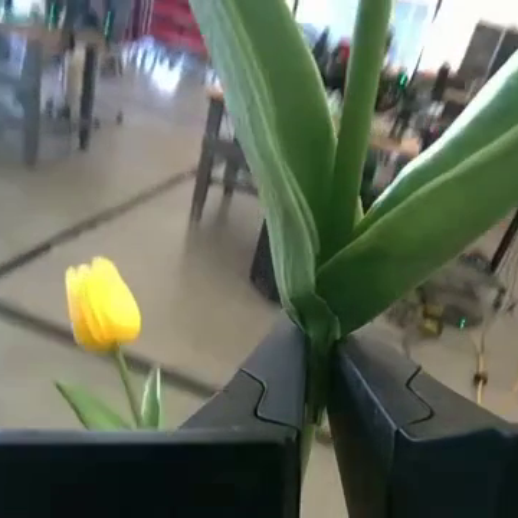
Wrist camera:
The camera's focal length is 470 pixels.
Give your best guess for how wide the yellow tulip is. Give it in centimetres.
3.2 cm
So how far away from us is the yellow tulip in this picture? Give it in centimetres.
23.5 cm
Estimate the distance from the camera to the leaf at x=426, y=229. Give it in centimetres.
8.1 cm
